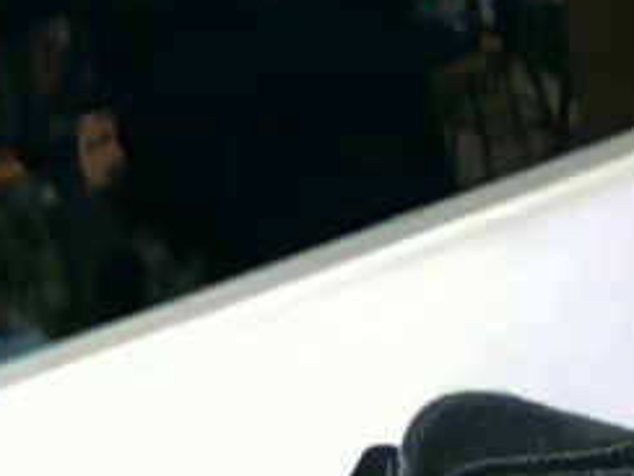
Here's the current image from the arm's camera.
> Depth estimate for the surface at 229,238, please. Roughly is fine.
0.81 m
> Camera distance of the surface at 255,438? Roughly is fine.
0.81 m
> Could you estimate how far the surface at 411,227 is from the camera? Roughly is fine.
0.81 m
> Find the distance between the surface at 229,74 and the camera. Roughly is fine.
0.76 m
> How far is the surface at 164,412 from where the picture was taken? Roughly is fine.
0.78 m
> Is the surface at 372,303 at less than 0.52 m from the camera?
no
> How far does the surface at 372,27 sit from the surface at 255,438? Roughly is fine.
0.40 m
> Estimate the distance from the camera to the surface at 372,27. Roughly is fine.
0.78 m
